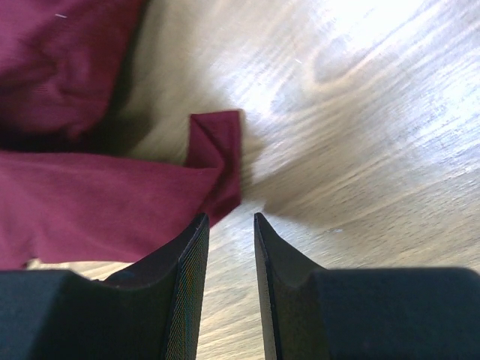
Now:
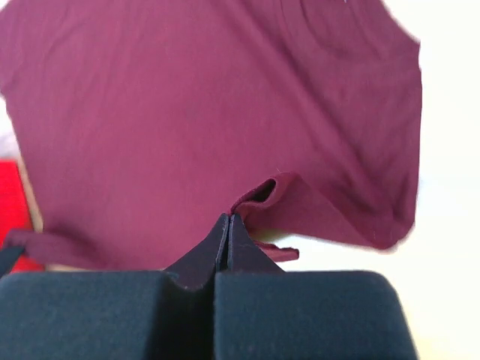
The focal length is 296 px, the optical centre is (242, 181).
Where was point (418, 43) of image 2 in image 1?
out of view
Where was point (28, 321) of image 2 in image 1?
on the gripper
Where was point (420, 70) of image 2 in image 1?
out of view
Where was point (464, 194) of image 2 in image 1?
out of view
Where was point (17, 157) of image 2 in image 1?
out of view
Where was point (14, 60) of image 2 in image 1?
out of view
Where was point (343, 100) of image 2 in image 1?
out of view
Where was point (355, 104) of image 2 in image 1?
out of view
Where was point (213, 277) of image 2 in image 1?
on the gripper
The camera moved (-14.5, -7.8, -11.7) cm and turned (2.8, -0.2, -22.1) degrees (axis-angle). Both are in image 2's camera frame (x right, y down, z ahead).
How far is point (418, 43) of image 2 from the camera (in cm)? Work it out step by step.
Match in image 1: out of view, so can't triangulate
Depth by eye ≈ 23.8 cm
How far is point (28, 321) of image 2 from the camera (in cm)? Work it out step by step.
Match in image 1: it moves with the camera, so can't triangulate
Depth by eye ≈ 3.1 cm
